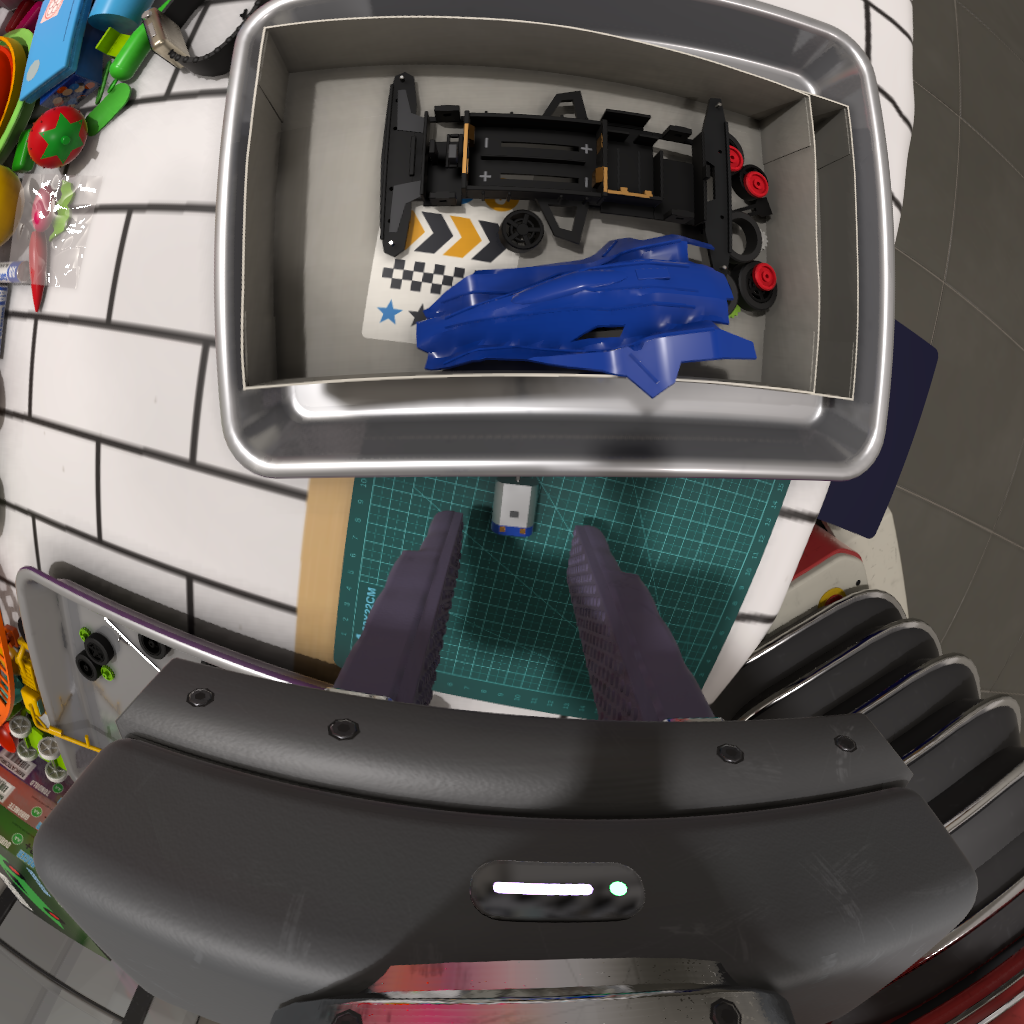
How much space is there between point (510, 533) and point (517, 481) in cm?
2.4

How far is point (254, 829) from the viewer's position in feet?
0.151

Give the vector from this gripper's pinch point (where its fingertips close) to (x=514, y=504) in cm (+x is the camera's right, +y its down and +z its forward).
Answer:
(-0.1, -1.7, 2.7)

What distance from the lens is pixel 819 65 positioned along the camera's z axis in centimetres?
16.1

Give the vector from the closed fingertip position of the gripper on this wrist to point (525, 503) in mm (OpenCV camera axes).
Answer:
(4, -18, 27)

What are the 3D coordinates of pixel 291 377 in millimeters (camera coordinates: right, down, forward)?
(-90, -55, 193)

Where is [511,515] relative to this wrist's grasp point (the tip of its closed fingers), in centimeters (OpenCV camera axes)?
(-0.2, -1.2, 2.9)

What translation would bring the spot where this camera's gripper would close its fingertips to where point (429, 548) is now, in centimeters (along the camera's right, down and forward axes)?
(-2.8, -0.2, -4.5)

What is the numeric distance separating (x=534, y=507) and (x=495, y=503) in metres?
0.018

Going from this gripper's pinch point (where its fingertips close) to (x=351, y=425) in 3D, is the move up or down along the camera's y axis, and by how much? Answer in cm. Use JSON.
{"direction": "up", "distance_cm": 5.4}

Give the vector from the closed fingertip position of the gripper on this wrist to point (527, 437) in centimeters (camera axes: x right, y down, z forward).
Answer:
(0.5, -4.6, 1.4)

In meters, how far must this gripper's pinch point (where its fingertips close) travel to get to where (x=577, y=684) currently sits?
0.121

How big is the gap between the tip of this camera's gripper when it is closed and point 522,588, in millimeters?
63

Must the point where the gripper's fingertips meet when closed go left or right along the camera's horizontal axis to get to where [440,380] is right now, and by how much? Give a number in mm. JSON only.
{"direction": "left", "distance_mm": 35}

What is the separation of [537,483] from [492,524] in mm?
29

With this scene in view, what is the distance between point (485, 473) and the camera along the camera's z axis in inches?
8.33

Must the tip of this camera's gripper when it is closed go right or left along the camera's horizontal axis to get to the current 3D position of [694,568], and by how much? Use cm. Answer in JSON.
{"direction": "right", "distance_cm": 9.6}

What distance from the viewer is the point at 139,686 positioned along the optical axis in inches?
11.54

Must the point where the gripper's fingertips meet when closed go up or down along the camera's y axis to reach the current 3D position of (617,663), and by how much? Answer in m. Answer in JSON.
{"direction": "down", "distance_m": 0.022}

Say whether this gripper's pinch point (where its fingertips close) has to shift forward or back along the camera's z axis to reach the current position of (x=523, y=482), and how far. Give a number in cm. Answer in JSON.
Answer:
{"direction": "forward", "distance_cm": 3.0}
